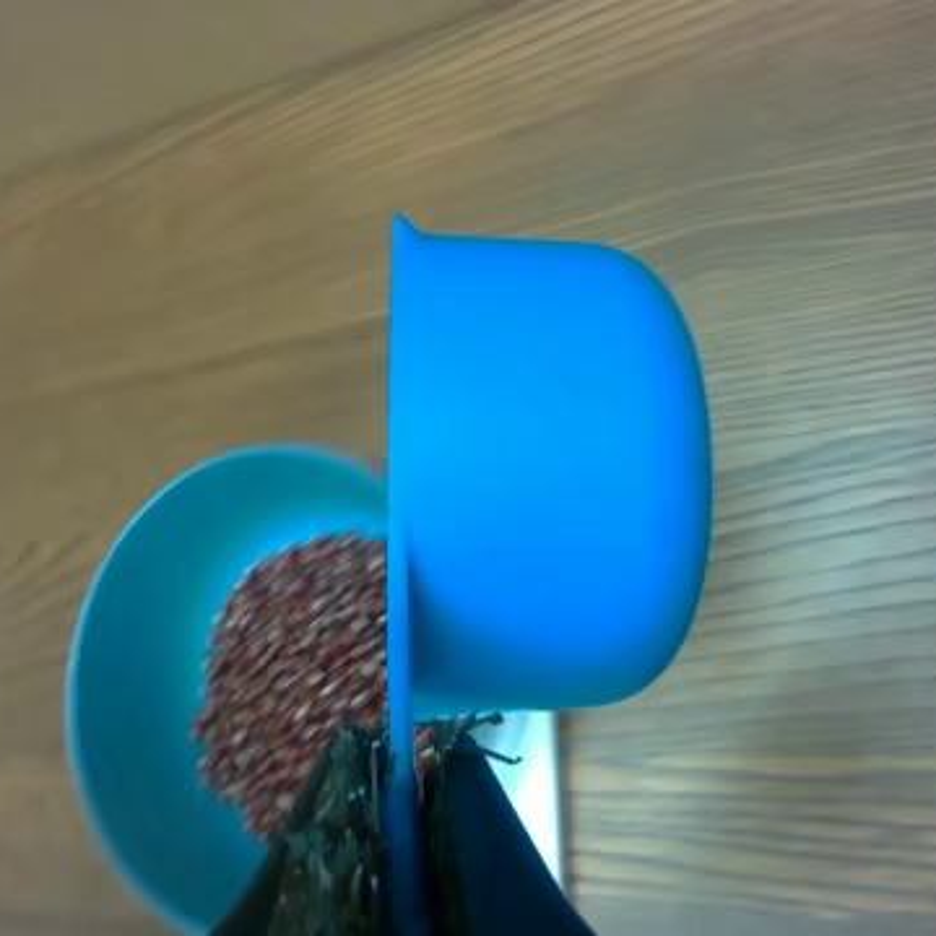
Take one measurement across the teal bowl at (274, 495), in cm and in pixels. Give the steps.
True size ≈ 16.0 cm
Edge pixels: (120, 873), (278, 449)
Apparent size = sqrt((278 - 120)^2 + (873 - 449)^2) = 452 px
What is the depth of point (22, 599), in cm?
47.5
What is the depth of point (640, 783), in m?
0.330
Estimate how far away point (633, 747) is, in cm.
33.4
